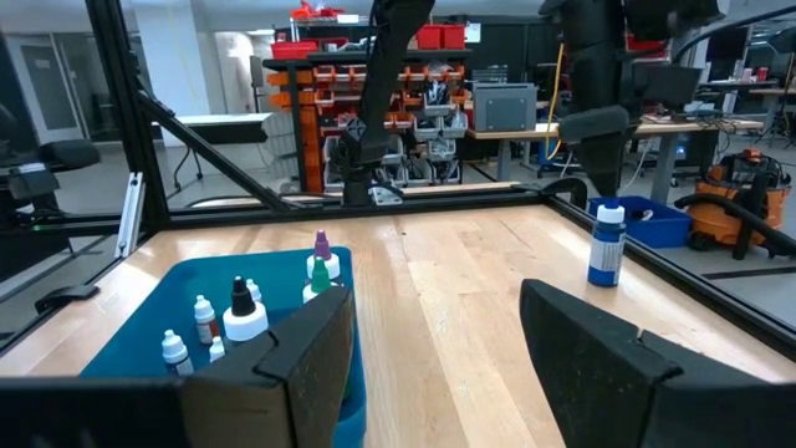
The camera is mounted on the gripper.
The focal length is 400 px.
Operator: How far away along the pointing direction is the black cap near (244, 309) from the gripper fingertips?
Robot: 5.2 inches
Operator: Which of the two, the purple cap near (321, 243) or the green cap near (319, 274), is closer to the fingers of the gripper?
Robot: The green cap
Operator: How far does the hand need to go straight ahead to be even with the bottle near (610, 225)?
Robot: 13.0 inches
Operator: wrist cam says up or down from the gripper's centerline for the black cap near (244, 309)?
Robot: Down
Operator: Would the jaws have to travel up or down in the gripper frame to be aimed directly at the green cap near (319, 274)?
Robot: Down
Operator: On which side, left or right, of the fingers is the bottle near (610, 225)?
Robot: Right
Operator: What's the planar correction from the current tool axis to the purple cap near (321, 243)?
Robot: Left: 3.0 inches, down: 3.0 inches
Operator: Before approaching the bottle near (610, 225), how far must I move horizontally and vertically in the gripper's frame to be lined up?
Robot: Right: 9.0 inches, down: 4.1 inches
